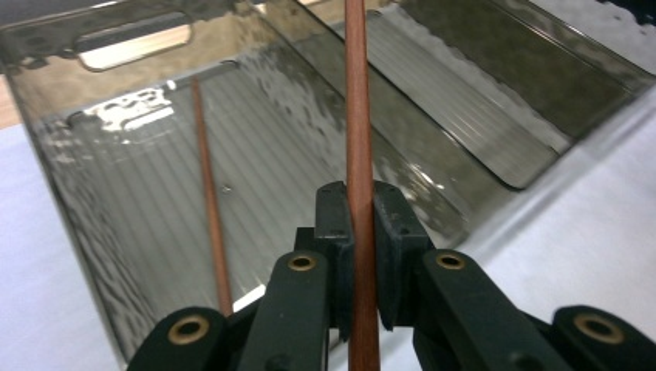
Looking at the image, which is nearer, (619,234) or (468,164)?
(468,164)

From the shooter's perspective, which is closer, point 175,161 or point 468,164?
point 468,164

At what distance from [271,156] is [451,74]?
209 mm

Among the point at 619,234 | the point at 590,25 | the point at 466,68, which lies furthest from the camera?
the point at 590,25

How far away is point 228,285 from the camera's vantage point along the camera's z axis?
0.683 feet

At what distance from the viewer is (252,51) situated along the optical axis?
0.913ft

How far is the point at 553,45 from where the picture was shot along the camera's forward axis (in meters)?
0.264

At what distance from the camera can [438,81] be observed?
0.336 meters

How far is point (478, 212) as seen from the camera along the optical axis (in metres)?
0.204

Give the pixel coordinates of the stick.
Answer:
(359, 139)

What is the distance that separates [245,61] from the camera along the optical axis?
301 millimetres

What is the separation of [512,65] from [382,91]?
0.512ft

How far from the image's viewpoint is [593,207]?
273 mm

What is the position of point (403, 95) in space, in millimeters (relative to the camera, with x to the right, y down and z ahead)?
(47, -56, 208)

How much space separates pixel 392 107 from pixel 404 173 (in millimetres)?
56

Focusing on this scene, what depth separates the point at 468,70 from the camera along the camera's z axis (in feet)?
1.100

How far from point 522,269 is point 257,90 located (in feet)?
0.840

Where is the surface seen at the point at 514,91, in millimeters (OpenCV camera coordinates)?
(171, -86, 307)
